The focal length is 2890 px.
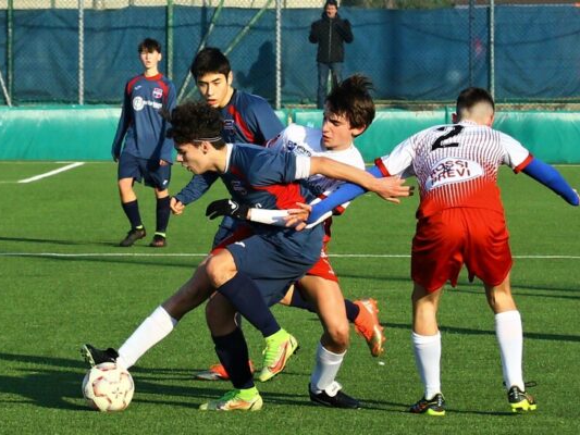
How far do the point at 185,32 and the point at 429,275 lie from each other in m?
40.5

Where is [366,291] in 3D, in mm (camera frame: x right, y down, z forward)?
(643, 629, 24420)

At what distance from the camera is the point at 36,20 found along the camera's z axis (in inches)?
2204

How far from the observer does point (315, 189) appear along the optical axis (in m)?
15.7

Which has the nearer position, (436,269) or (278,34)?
(436,269)

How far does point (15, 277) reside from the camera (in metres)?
25.6

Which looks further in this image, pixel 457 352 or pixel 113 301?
pixel 113 301

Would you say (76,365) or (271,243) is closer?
(271,243)

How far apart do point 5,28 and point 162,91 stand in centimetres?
2586

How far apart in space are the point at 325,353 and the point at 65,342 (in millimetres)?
4230

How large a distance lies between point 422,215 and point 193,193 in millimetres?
3020

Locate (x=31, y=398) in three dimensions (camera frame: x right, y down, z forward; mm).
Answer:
(-1403, 982, 15684)

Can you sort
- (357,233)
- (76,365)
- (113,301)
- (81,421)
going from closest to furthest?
(81,421)
(76,365)
(113,301)
(357,233)

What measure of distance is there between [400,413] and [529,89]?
132 feet

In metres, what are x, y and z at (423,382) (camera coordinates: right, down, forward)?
(0.70, 0.86, 15.08)

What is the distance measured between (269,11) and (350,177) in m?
41.3

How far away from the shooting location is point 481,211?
14.9 metres

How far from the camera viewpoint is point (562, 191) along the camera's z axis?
605 inches

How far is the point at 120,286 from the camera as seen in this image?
24.7 meters

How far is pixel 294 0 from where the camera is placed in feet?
194

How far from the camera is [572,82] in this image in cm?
5492

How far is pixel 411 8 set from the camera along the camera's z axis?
2419 inches

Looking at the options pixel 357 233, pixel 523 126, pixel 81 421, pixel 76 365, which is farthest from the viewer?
pixel 523 126
